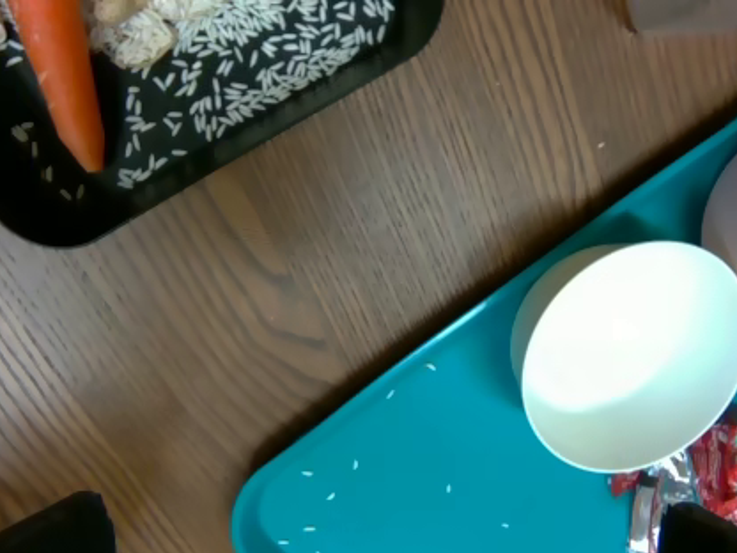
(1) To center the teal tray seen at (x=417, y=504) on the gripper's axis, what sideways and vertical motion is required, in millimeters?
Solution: right 18mm; down 169mm
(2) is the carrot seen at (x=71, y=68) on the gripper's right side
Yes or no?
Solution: no
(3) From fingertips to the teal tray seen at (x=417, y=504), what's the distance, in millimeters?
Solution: 248mm
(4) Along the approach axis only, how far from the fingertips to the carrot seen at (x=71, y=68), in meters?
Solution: 0.16m
